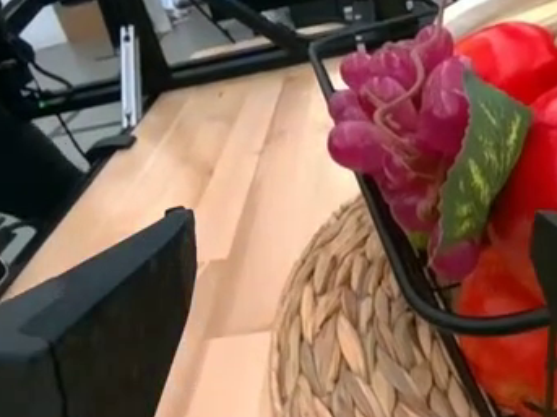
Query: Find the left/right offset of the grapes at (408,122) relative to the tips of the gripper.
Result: Right 1.8 cm
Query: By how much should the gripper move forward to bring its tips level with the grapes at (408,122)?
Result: 7.3 cm
